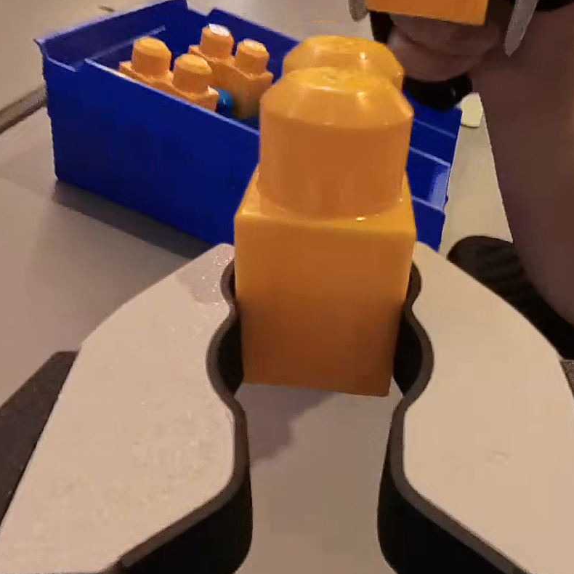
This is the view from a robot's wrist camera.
Out of the blue bin near column 138, row 149 and the two-stud orange block near column 322, row 277, the one further from the camera is the blue bin.
Between pixel column 333, row 259 and pixel column 370, row 568, the one closer to the camera is pixel column 333, row 259.
Pixel column 256, row 120 sits deeper in the scene than pixel column 176, row 224, by 0.097 m.
Looking through the camera, pixel column 241, row 89 is about 0.502 m away.
